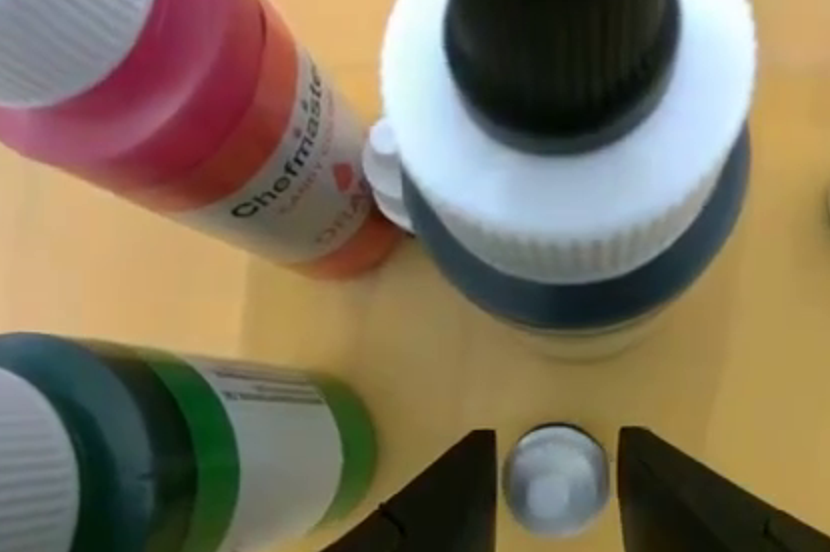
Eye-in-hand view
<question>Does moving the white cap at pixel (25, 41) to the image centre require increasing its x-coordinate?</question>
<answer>yes</answer>
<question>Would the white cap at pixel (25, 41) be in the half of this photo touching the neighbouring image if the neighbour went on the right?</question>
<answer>no</answer>
